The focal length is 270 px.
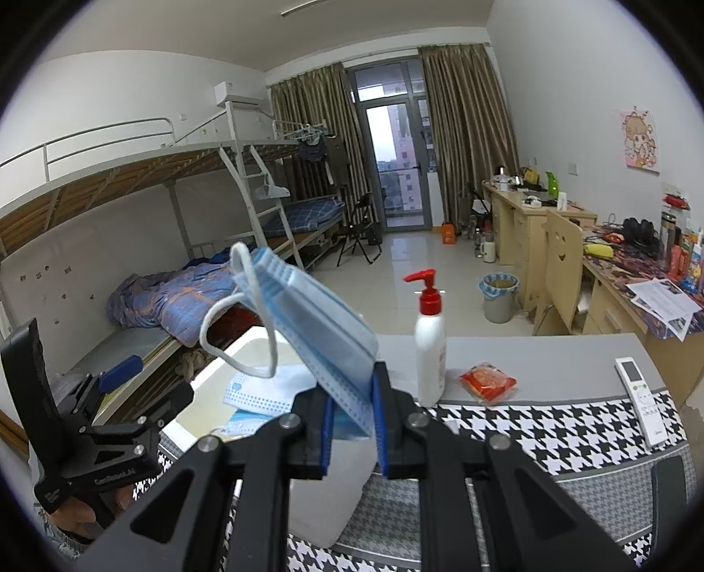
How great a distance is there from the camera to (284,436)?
0.070 m

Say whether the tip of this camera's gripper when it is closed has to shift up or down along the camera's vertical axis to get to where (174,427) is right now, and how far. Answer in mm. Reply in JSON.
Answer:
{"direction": "down", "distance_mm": 83}

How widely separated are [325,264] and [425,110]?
2.598m

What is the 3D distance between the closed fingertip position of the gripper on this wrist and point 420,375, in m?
0.237

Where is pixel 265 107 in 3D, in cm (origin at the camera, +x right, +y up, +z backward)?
(-135.5, 296.9, -322.6)

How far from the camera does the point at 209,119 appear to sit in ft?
5.304

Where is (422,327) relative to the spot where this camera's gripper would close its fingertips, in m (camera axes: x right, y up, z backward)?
(0.081, 0.003, -0.185)

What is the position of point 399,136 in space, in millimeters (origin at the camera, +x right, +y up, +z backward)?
(667, 2327, -3304)

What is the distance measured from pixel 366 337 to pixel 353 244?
12.007 ft

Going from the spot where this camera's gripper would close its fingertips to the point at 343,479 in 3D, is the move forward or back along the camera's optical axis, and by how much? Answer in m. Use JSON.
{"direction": "forward", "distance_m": 0.079}

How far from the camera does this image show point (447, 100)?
2.666 metres

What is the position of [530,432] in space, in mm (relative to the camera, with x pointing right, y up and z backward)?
(241, -180, -273)

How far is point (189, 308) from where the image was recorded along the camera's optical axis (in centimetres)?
127.3

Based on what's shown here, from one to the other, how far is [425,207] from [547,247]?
281.9cm

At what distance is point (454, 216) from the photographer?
342.0cm

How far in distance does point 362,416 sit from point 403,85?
13.793 ft

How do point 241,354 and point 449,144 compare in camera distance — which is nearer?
point 241,354

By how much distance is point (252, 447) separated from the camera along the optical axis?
6.4 cm

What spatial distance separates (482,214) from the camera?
103.96 inches

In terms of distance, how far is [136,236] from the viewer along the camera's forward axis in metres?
1.761

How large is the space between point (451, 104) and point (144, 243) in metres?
3.850

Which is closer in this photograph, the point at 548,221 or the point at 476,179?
the point at 548,221

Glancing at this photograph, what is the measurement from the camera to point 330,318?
98 millimetres

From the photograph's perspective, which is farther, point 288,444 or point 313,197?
point 313,197

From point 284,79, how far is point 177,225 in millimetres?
2896

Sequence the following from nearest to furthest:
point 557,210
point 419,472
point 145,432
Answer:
point 419,472 < point 145,432 < point 557,210

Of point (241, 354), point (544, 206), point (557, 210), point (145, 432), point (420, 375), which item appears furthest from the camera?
point (544, 206)
